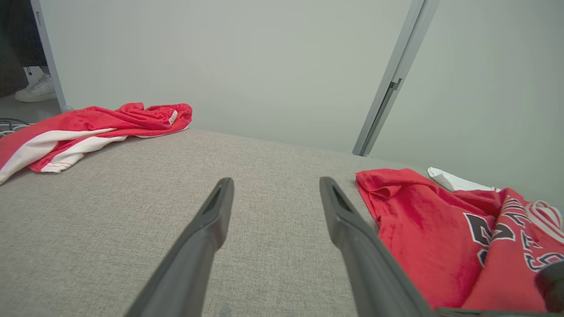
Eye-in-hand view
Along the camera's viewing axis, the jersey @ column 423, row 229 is 0.249 m out.
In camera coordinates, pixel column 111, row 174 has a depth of 0.259 m.
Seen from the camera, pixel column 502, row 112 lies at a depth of 0.667 m.
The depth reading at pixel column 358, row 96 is 0.655 m.
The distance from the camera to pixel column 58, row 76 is 0.622 m.
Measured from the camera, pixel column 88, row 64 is 0.606 m away.
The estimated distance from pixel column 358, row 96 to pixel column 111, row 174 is 0.632 m.
